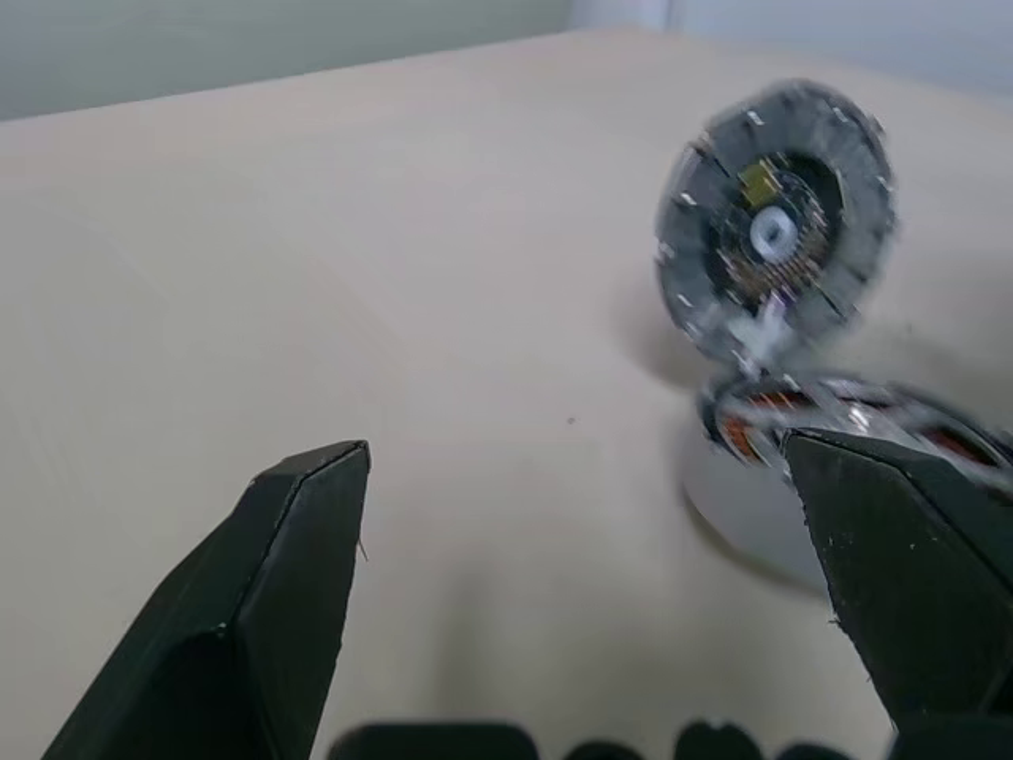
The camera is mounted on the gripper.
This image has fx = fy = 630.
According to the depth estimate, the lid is 0.195 m from the camera.
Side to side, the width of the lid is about 0.071 m.
